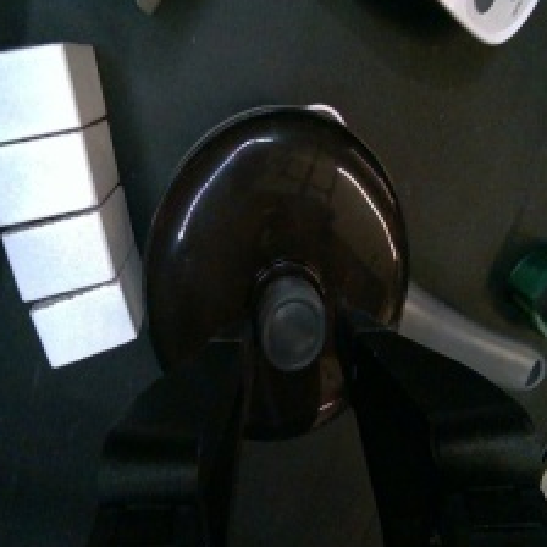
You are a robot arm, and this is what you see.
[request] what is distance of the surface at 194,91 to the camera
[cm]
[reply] It's about 17 centimeters away.
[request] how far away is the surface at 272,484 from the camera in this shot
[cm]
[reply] I'd estimate 24 centimeters.
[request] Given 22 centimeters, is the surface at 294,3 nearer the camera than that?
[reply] yes
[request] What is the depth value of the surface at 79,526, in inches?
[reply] 9 inches or so.
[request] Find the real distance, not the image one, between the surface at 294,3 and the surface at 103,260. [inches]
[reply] It's about 4 inches.
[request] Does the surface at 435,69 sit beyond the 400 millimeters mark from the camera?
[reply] no
